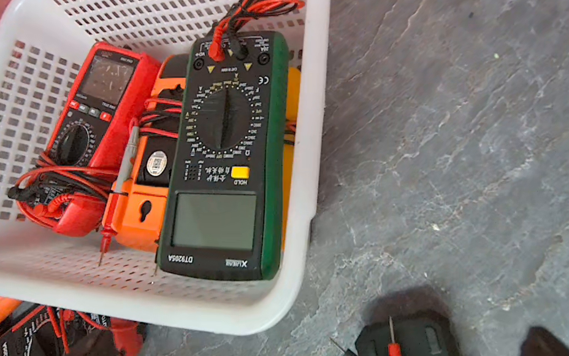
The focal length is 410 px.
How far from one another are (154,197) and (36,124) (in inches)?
7.08

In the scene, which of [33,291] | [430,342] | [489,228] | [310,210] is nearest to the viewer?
[310,210]

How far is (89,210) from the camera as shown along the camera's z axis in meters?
0.39

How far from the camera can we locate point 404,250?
0.32 meters

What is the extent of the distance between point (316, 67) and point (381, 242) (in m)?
0.14

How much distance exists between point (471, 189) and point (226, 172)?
18.0 centimetres

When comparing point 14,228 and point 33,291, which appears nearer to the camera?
point 33,291

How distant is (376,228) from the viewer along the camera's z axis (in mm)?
327

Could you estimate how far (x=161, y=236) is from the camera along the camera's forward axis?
1.019 ft

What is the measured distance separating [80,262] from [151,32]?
0.708 ft

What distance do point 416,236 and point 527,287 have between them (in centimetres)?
7.8

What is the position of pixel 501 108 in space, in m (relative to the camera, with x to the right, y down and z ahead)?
(0.167, -0.050, 0.300)

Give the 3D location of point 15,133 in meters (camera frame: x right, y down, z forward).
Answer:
(-0.265, -0.044, 0.427)

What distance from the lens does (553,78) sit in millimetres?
288

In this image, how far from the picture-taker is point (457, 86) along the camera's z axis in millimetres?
318

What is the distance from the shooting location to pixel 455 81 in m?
0.32

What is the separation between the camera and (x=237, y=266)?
284mm

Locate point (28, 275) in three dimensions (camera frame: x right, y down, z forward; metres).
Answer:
(-0.189, 0.065, 0.334)

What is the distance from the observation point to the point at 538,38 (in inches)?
11.68

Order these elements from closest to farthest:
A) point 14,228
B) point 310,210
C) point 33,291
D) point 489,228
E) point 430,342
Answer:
point 310,210 < point 430,342 < point 489,228 < point 33,291 < point 14,228

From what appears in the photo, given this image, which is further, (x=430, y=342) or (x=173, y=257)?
(x=173, y=257)

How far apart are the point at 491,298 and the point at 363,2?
0.25 meters
